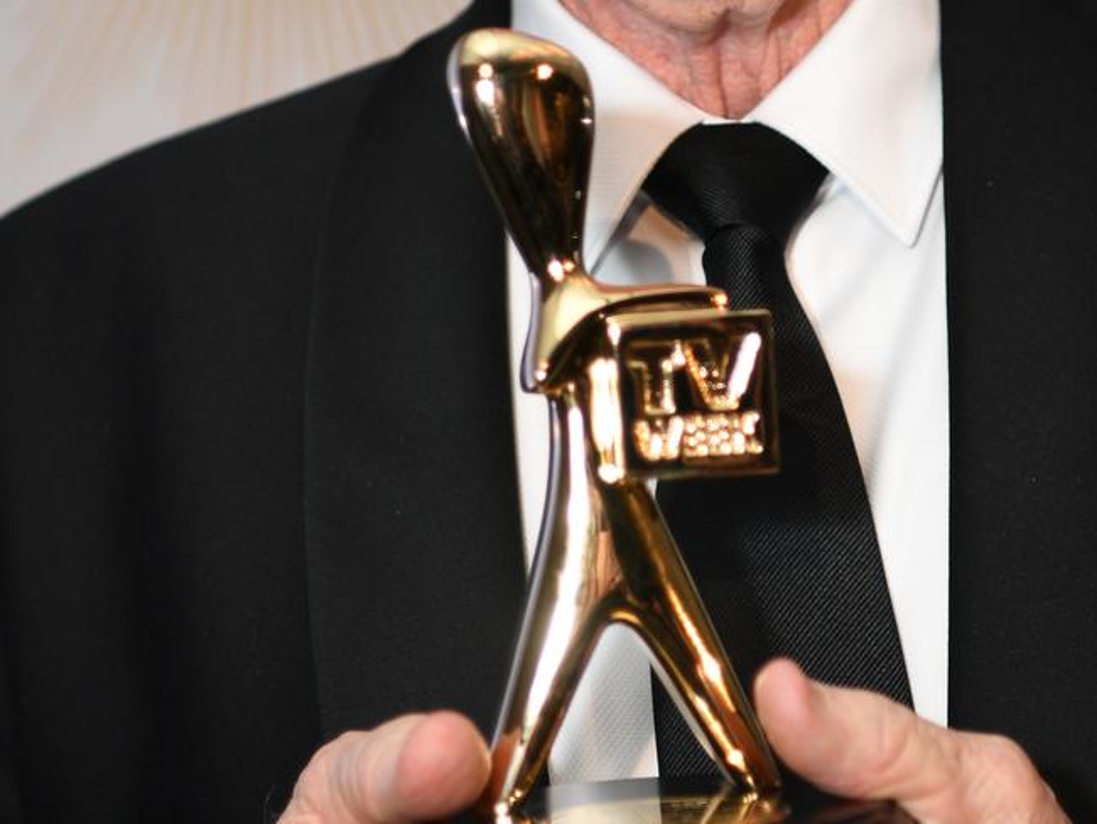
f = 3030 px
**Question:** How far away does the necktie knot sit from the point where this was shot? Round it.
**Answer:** approx. 0.92 m

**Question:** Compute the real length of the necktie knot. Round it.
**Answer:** approx. 0.05 m

